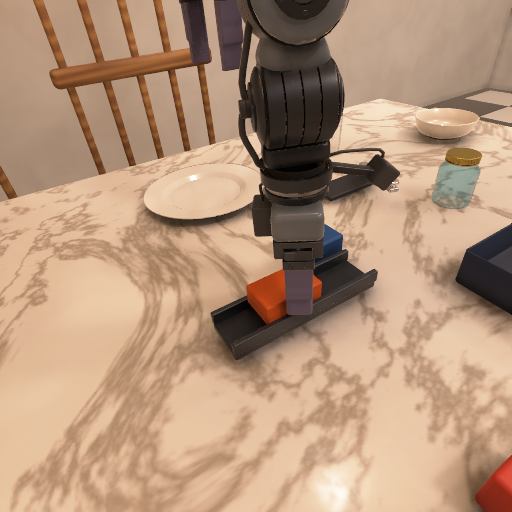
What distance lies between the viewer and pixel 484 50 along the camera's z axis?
3880 mm

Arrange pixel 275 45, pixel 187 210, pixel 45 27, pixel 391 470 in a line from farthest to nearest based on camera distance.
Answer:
1. pixel 45 27
2. pixel 187 210
3. pixel 391 470
4. pixel 275 45

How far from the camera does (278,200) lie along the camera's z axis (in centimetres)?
32.4

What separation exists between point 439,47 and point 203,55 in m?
4.008

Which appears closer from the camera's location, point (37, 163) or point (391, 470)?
point (391, 470)

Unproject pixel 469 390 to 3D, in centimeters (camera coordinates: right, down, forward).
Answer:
(22.1, 13.9, 35.4)

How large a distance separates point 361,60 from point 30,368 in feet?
11.468

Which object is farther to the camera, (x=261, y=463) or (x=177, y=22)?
(x=177, y=22)

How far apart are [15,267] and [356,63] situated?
10.860ft

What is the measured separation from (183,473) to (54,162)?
243.4 centimetres

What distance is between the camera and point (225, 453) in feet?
1.060

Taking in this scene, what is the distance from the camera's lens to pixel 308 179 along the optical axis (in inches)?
11.90

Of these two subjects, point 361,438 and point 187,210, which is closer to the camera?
point 361,438

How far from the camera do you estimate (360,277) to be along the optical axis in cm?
44.9

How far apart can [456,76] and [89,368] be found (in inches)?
187.01

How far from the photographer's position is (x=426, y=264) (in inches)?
20.20

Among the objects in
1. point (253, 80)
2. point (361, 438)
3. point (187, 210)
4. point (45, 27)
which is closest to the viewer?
point (253, 80)

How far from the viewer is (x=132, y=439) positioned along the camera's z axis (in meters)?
0.340

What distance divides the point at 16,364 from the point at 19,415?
3.08 inches

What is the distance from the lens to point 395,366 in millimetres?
382

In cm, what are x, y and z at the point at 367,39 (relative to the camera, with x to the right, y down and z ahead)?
(98.0, -190.3, 300.6)

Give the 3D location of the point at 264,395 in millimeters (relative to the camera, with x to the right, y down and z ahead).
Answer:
(9, 149, 366)

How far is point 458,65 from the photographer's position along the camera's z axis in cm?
378.1
